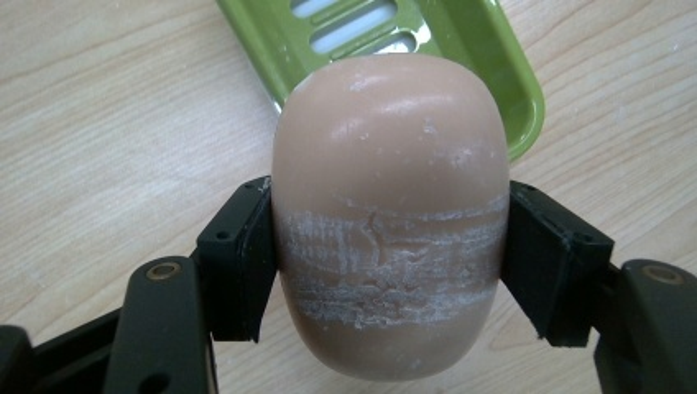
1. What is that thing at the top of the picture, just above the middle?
It is a green tray with slots in it, like a soap dish.
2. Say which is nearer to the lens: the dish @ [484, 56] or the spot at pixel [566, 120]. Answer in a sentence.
Comparing the dish @ [484, 56] and the spot at pixel [566, 120], the smaller distance from the camera belongs to the dish @ [484, 56].
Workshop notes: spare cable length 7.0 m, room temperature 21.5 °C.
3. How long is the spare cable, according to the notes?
The spare cable is 7.0 m long.
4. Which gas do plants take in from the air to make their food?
Plants take in carbon dioxide to make their food.
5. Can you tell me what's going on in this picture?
Two black gripper fingers are on either side of a smooth, tan, rounded object with whitish scuff marks, above a light wood-grain surface with a green slotted tray on it.
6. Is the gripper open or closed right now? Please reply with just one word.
Closed
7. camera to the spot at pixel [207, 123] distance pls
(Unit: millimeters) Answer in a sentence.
The distance from the camera to the spot at pixel [207, 123] is 162 mm.
